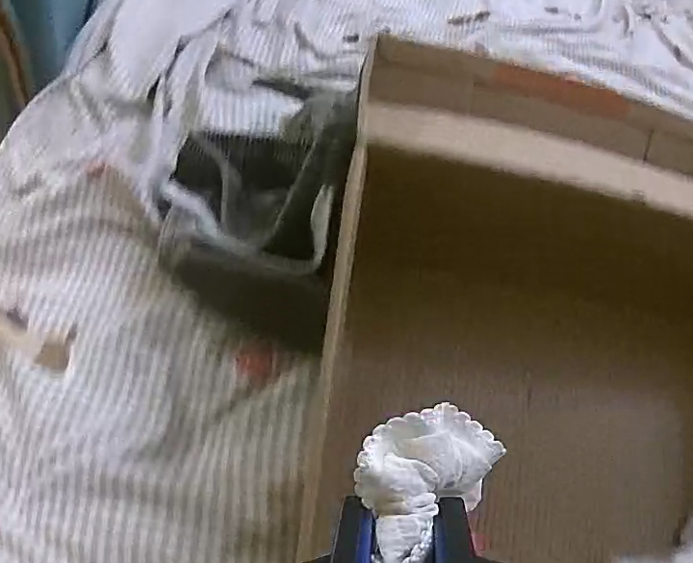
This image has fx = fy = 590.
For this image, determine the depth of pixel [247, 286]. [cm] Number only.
32.6

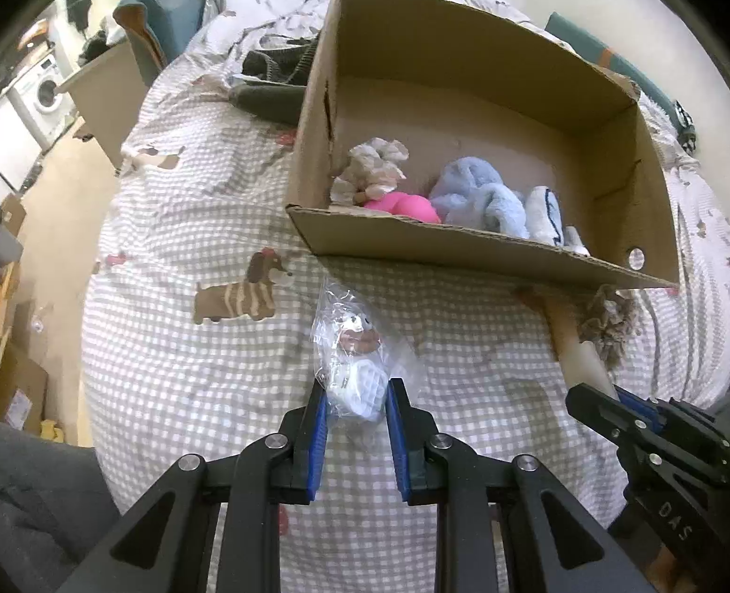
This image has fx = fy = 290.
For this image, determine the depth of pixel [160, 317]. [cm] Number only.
16.5

